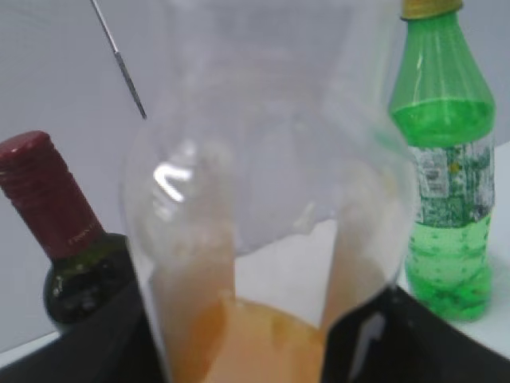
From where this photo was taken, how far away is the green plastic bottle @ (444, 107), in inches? 8.9 inches
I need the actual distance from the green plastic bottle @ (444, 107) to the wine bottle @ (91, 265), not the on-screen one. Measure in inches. 8.2 inches
